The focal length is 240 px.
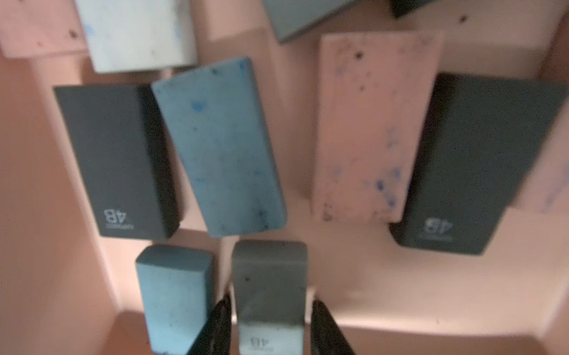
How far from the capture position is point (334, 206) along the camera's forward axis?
70mm

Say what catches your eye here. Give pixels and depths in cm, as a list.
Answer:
- blue eraser (174, 302): 8.5 cm
- grey eraser (269, 294): 8.2 cm

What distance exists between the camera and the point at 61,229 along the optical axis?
8.1cm

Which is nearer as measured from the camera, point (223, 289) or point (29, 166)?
point (29, 166)

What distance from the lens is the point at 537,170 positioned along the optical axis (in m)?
0.064

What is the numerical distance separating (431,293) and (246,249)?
0.070 metres

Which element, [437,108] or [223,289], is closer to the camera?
[437,108]

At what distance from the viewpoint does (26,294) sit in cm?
7.2

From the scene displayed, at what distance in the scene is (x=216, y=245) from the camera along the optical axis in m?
0.087

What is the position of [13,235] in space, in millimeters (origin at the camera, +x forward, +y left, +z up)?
(67, 79, -16)

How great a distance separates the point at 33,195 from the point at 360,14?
106mm

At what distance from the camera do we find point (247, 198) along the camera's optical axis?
0.070 meters

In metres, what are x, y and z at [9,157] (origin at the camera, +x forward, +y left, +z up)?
(0.065, 0.078, 0.005)

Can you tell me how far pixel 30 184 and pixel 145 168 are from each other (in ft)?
0.125

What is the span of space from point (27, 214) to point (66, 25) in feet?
0.176

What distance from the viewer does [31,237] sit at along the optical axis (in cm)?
7.2

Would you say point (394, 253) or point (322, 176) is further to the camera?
point (394, 253)

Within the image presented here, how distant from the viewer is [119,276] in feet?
0.323
